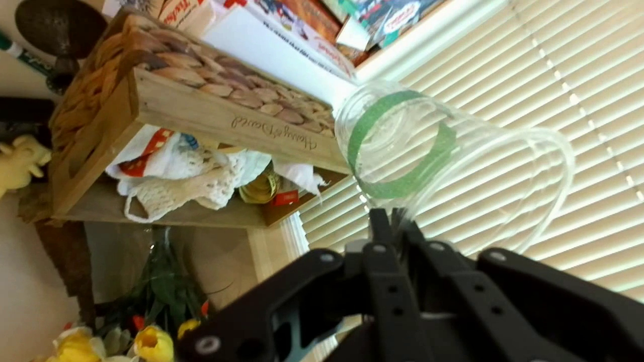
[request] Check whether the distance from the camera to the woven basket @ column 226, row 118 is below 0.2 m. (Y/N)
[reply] N
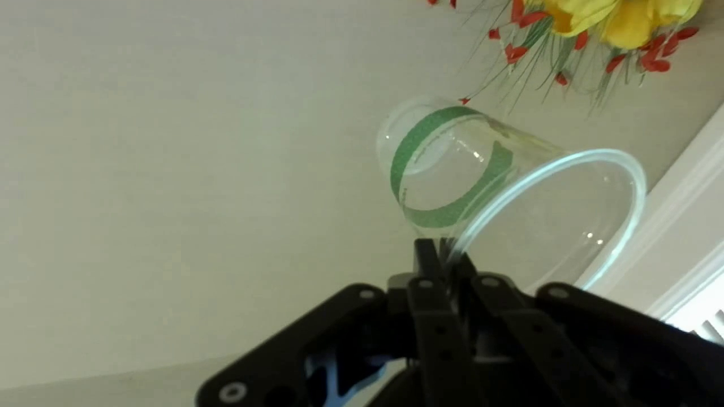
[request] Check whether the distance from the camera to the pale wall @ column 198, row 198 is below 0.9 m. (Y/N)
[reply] Y
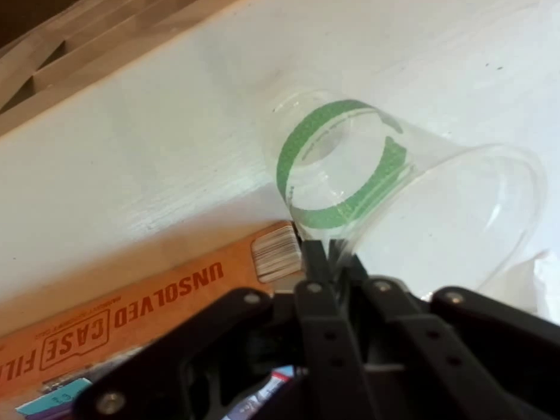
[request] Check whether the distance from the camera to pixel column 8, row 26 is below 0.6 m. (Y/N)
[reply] N
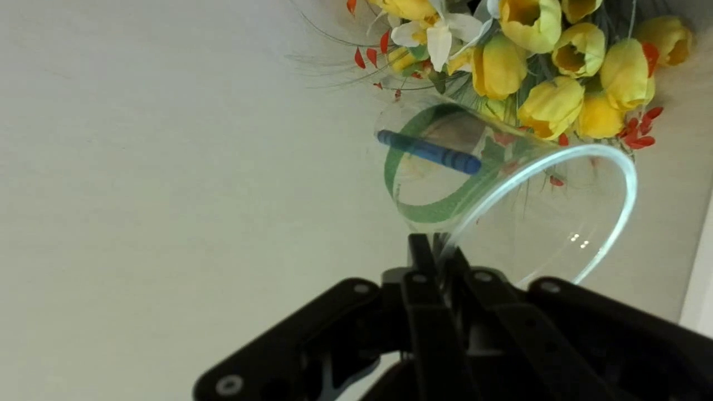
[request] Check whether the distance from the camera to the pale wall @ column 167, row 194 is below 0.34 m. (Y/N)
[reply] N
